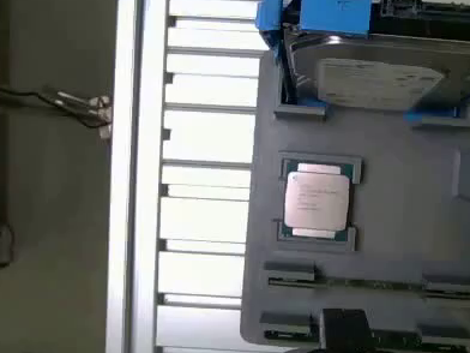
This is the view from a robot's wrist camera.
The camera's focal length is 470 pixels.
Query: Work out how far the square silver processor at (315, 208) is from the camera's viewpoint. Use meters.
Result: roughly 0.317 meters
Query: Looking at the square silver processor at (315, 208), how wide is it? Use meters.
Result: roughly 0.042 meters
